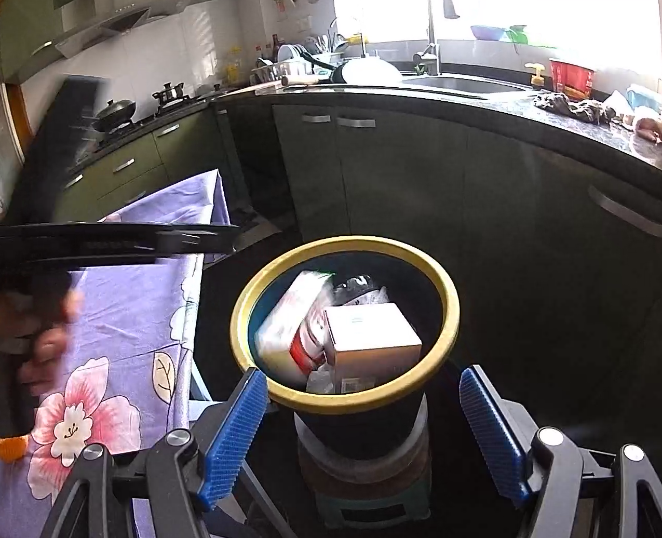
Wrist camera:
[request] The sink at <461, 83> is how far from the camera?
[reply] 81.1 centimetres
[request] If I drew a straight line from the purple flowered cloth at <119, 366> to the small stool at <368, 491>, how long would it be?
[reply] 43.3 centimetres
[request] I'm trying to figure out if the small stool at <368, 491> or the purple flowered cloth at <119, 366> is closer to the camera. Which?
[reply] the purple flowered cloth
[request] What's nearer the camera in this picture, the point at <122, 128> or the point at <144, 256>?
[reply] the point at <144, 256>
